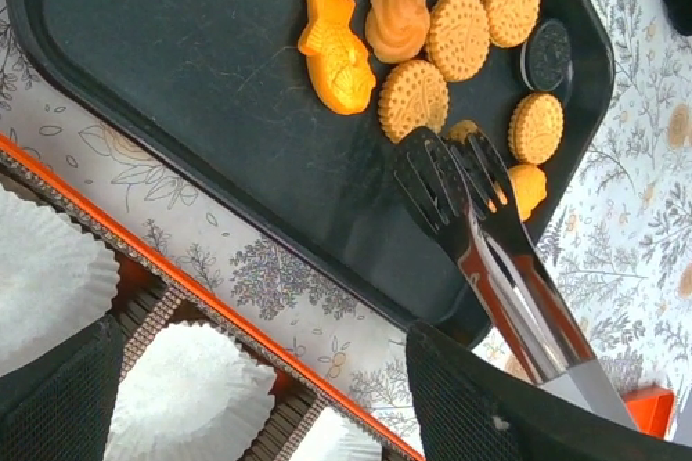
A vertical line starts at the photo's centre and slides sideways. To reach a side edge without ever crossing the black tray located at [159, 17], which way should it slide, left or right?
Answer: right
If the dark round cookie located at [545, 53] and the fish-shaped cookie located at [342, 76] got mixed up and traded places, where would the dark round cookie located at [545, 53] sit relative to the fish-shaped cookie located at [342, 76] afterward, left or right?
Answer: left
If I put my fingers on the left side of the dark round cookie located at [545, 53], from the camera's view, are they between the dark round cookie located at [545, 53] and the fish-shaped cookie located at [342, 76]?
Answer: yes
